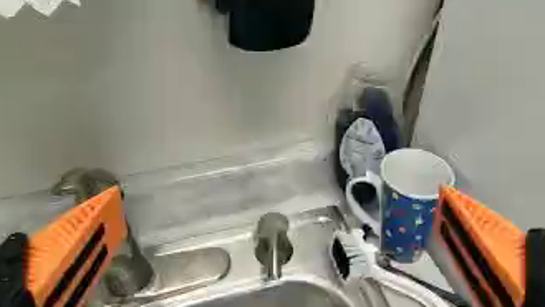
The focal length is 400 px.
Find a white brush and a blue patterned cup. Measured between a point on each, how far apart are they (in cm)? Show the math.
White brush: pixel (353, 258), depth ≈ 50.0 cm
Blue patterned cup: pixel (413, 178), depth ≈ 48.3 cm
Difference across the image ≈ 12.5 cm
Depth difference = 50.0 − 48.3 = 1.7 cm
Straight-line distance = √(difference across the image² + depth difference²) = √(12.5² + 1.7²) = 12.6 cm
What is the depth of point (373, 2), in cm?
50.6
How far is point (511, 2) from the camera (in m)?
0.37
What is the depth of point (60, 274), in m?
0.13
